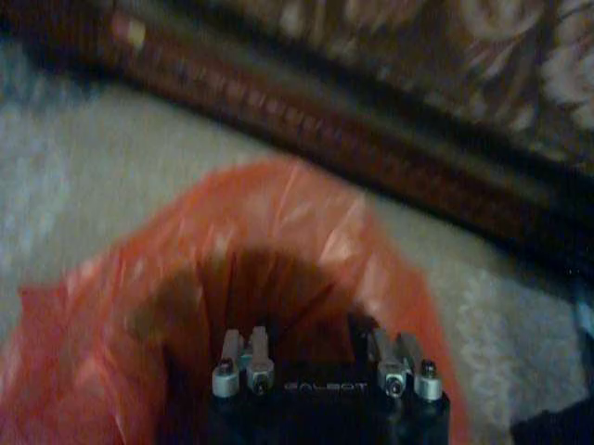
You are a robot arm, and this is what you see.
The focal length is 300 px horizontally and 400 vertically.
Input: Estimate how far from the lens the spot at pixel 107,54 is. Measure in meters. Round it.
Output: Roughly 0.57 m.
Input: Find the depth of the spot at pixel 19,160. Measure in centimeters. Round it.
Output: 50 cm.
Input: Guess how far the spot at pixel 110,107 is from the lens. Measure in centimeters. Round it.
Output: I'd estimate 64 cm.
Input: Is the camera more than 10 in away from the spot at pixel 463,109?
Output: yes
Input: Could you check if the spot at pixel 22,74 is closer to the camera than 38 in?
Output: yes
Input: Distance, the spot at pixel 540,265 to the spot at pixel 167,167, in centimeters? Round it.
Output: Somewhere around 102 cm.
